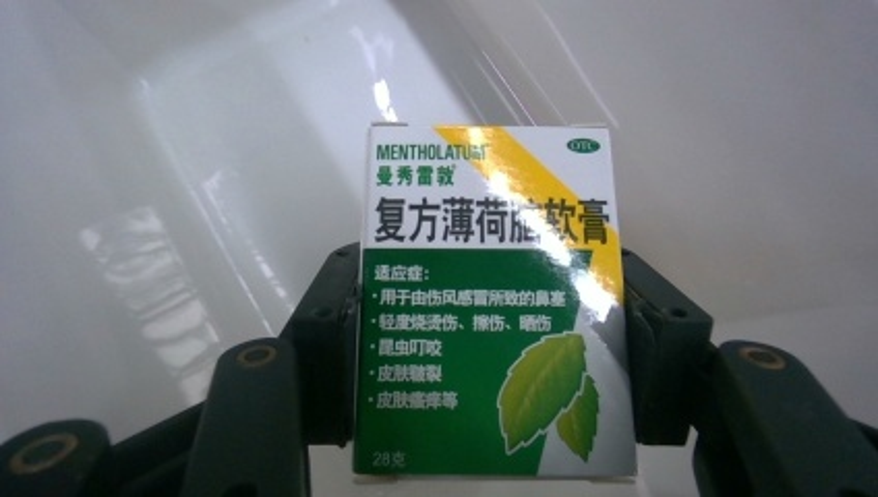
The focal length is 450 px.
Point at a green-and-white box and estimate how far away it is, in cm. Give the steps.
Position in the image: (495, 311)
Edges: (359, 298), (621, 302)
Apparent size = √((621 - 359)² + (302 - 298)²) = 262 px
Physical size ≈ 5.3 cm
Depth = focal length × physical size / apparent size = 450 × 5.3 / 262 = 9.1 cm
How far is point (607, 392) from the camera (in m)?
0.087
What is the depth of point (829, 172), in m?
0.228
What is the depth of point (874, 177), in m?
0.229
